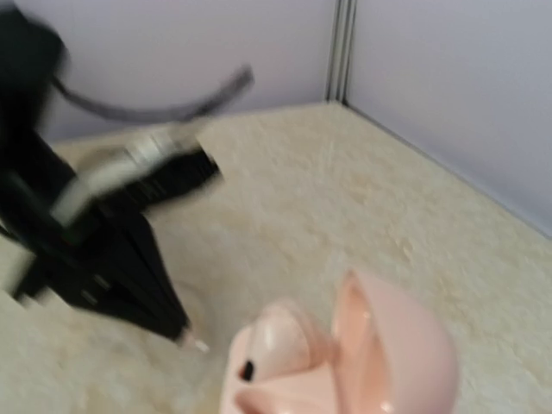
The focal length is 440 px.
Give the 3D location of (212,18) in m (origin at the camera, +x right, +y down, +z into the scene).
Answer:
(-0.107, -0.342, 0.757)

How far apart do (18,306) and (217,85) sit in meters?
0.570

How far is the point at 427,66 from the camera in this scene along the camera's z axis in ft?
2.374

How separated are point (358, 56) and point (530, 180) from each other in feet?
1.477

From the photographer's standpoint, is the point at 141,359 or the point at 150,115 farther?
the point at 150,115

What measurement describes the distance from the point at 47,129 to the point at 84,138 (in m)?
0.069

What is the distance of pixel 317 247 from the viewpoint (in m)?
0.502

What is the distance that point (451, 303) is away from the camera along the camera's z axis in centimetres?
43.4

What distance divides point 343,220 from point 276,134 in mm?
269

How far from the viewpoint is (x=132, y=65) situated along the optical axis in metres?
0.731

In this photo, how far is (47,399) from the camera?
1.031 ft

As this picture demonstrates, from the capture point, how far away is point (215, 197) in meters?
0.581

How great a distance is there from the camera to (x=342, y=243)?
0.510 metres

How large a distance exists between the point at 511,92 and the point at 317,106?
404 mm

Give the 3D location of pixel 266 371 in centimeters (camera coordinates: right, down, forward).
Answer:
(-0.1, 2.8, 7.3)

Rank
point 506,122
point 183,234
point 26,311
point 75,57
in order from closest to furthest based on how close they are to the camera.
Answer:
point 26,311 < point 183,234 < point 506,122 < point 75,57

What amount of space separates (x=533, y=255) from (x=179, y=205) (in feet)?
1.502

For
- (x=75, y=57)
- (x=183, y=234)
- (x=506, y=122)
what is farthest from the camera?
(x=75, y=57)

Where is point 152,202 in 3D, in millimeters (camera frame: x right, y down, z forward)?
(-62, -3, 223)

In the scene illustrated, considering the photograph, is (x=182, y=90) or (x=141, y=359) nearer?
(x=141, y=359)

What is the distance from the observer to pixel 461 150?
69.8 centimetres

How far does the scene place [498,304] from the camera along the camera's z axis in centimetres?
43.5

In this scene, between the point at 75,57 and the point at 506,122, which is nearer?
the point at 506,122
